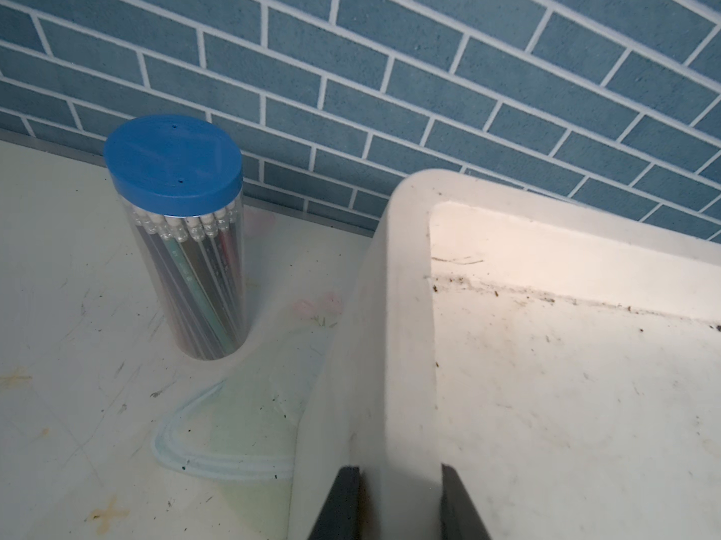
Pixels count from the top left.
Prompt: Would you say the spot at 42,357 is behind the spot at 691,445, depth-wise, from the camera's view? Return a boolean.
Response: true

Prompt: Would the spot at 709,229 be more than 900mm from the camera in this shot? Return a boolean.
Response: false

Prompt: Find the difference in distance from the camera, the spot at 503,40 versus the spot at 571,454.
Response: 198mm

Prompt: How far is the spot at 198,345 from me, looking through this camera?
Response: 321mm

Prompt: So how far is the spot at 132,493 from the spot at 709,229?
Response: 729mm

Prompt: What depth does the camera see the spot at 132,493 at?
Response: 278mm

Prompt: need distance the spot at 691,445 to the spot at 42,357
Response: 454mm

